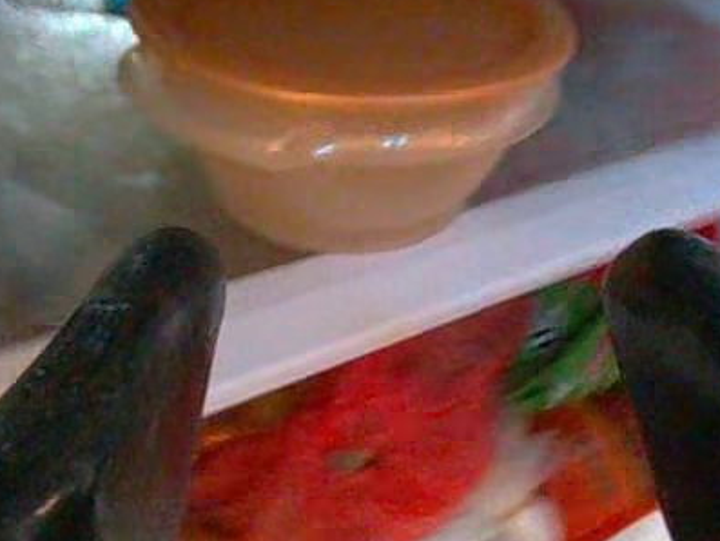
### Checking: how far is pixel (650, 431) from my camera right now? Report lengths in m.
It's roughly 0.091 metres from the lens.

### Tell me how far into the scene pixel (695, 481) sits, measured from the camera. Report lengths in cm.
I'd say 7.9 centimetres.

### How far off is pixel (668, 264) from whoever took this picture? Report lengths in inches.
Roughly 3.5 inches from the viewpoint.

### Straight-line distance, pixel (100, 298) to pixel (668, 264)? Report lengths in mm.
It's about 66 millimetres.

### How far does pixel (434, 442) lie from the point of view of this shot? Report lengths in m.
Depth: 0.296 metres.

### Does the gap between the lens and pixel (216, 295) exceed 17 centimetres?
Nope.

